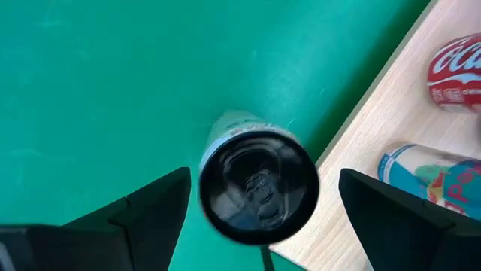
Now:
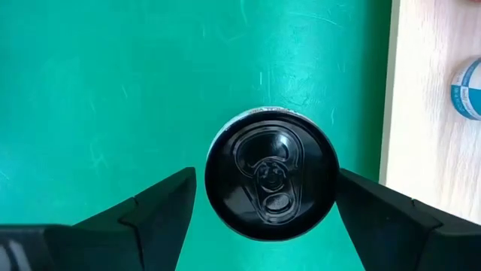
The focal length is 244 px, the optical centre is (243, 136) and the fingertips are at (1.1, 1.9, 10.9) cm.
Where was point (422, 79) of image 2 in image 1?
[369, 135]
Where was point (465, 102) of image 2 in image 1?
[386, 170]
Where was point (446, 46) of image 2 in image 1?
[398, 123]
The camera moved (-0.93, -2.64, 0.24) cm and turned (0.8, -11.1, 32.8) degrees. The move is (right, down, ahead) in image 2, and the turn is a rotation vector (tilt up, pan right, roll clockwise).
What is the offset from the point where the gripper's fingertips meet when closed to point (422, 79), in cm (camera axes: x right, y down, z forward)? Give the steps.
In image 1: (369, 135)
Lens distortion: small
With the camera's turn undone = (369, 135) rotated by (-0.8, 11.1, -32.8) degrees = (410, 48)
Parallax in y = 48 − 79 = -31 px
Pixels from centre = 48 − 136 = -88 px
Depth = (focal length × move down − pixels from centre × move ahead) / parallax = (244 × (-2.64) − (-88) × 0.24) / (-31) = (-644.16 − (-21.12)) / (-31) = -623.04 / (-31) = 20.1 cm
Right of the camera ≈ 14.9 cm
Down from the camera ≈ -4.8 cm
From the fingertips = (right, down, depth) − fingertips = (14.9, -4.8, 20.1) − (1.1, 1.9, 10.9) = (13.8, -6.7, 9.2) cm
Between the fingers? no
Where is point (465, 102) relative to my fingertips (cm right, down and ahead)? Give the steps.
In image 1: (386, 170)
Lens distortion: small
With the camera's turn undone = (386, 170) rotated by (-0.8, 11.1, -32.8) degrees = (452, 69)
Parallax in y = 69 − 102 = -33 px
Pixels from centre = 69 − 136 = -67 px
Depth = (focal length × move down − pixels from centre × move ahead) / parallax = (244 × (-2.64) − (-67) × 0.24) / (-33) = (-644.16 − (-16.08)) / (-33) = -628.08 / (-33) = 19.0 cm
Right of the camera ≈ 17.6 cm
Down from the camera ≈ -2.8 cm
From the fingertips = (right, down, depth) − fingertips = (17.6, -2.8, 19.0) − (1.1, 1.9, 10.9) = (16.5, -4.7, 8.1) cm
Between the fingers? no
